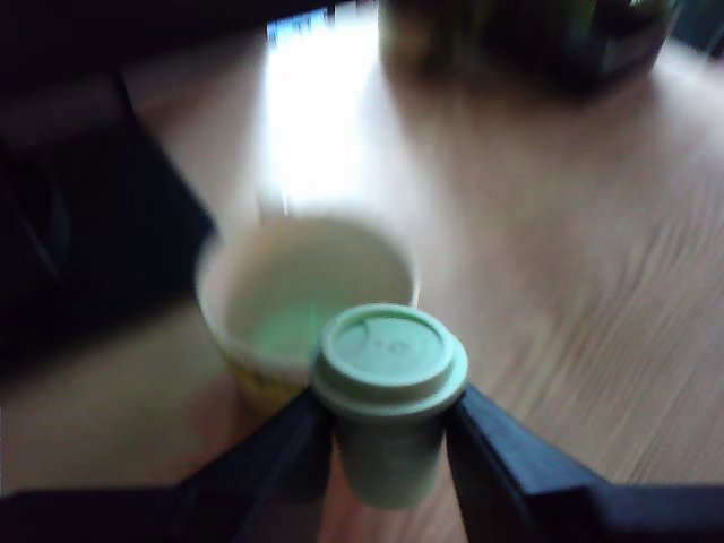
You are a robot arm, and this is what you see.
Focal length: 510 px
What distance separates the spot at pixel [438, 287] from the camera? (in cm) Approximately 29.8 cm
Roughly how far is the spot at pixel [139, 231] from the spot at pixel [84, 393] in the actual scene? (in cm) Approximately 10.0 cm
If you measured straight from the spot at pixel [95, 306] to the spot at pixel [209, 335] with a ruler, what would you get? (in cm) Approximately 6.1 cm
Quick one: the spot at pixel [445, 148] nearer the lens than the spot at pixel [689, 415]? No
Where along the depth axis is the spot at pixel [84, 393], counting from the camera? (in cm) Approximately 24.5 cm
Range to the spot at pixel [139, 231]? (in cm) Approximately 30.3 cm
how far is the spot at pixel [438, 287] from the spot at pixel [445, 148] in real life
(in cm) Approximately 13.4 cm
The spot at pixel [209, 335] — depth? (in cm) Approximately 26.9 cm
